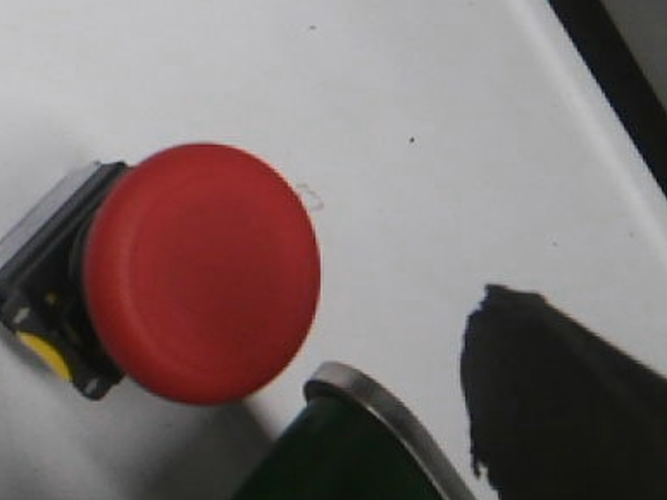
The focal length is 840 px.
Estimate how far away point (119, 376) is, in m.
0.15
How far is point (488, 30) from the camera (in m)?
0.27
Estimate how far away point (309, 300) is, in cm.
13.3
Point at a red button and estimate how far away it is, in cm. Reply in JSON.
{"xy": [200, 257], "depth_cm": 12.5}
